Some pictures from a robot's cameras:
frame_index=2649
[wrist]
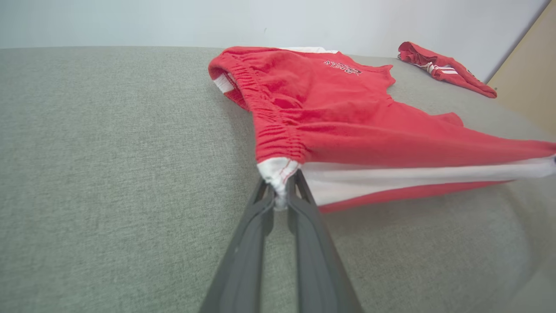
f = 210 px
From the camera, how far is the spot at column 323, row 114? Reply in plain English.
Approximately 19.7cm.
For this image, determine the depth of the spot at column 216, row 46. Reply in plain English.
Around 53.0cm.
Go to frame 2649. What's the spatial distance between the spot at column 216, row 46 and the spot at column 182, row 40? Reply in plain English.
It comes to 8.2cm.
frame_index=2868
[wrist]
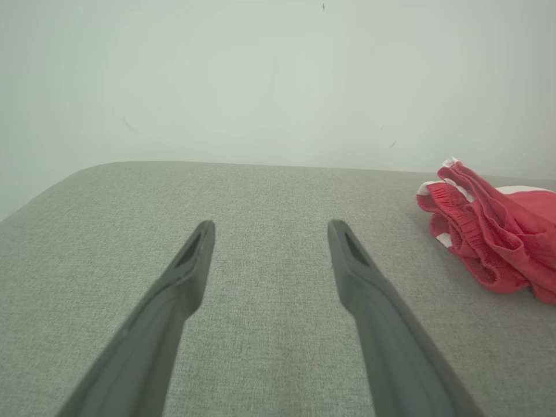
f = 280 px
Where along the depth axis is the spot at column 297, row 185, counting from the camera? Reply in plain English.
It's 39.1cm away.
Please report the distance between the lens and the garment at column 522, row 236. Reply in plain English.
20.1cm.
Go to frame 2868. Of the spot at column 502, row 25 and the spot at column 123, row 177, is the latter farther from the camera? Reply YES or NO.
NO
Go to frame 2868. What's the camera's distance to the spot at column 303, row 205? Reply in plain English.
About 34.1cm.
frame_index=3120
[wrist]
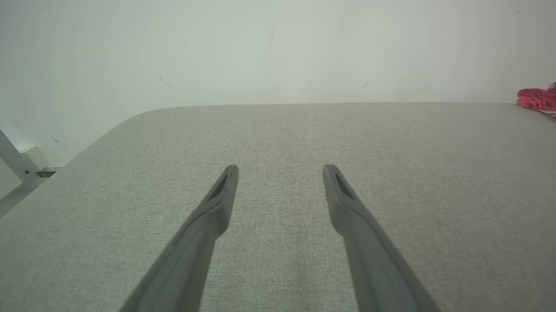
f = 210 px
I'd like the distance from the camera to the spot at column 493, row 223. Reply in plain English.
Somewhere near 19.6cm.
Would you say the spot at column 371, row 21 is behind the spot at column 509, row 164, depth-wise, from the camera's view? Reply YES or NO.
YES
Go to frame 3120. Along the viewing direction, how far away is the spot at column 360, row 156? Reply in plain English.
About 27.5cm.
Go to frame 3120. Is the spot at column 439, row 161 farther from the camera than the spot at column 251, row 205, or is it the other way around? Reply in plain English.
I'd go with the spot at column 439, row 161.
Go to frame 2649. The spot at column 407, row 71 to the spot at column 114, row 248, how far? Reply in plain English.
About 56.5cm.
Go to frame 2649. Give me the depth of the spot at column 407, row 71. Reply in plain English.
Maybe 45.1cm.
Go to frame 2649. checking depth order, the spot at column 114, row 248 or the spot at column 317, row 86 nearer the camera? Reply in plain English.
The closer one is the spot at column 114, row 248.
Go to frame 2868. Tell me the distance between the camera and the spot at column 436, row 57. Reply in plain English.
Roughly 55.7cm from the viewpoint.
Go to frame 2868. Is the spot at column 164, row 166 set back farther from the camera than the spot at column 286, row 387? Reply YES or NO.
YES
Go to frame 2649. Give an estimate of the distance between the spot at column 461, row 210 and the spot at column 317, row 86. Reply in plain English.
Looks like 20.4cm.
